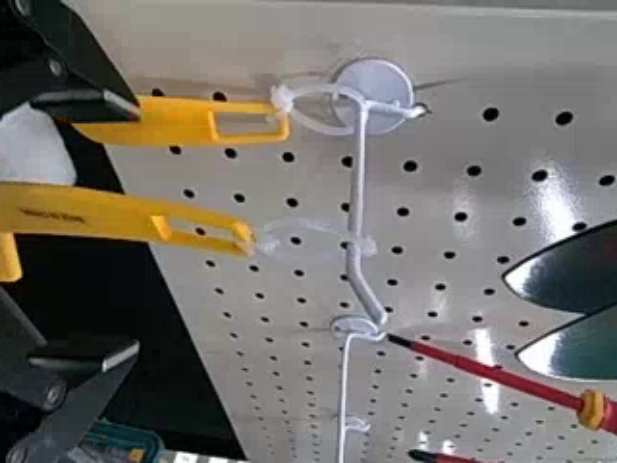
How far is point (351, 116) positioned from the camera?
0.177 meters

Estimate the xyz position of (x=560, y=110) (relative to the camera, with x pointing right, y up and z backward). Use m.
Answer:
(0.103, 0.049, -0.165)

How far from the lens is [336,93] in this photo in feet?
0.533

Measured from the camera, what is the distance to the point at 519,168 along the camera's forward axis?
0.187 meters

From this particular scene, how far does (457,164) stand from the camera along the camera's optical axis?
7.50 inches

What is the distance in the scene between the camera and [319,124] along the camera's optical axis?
0.570ft

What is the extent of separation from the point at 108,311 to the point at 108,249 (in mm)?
99

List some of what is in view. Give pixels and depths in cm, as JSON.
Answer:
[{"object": "white plastic hook", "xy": [375, 87], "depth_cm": 16.8}]

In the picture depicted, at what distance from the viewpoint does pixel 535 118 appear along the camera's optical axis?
0.169m

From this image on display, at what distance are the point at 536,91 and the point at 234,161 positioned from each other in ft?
0.455

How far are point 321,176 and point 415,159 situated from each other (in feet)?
0.153

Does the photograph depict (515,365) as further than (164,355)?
No

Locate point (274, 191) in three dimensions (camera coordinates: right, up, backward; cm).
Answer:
(-1.8, 2.1, -22.1)

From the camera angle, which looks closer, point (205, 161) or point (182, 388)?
point (205, 161)

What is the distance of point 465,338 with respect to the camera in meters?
0.288

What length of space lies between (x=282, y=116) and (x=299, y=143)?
1.17 inches

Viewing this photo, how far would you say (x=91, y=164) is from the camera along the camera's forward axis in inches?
9.30
